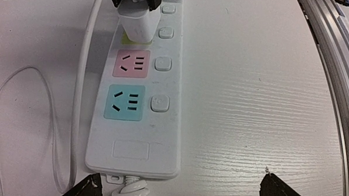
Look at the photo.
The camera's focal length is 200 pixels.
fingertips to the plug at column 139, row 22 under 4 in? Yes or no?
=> no
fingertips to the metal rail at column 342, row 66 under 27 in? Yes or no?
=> yes
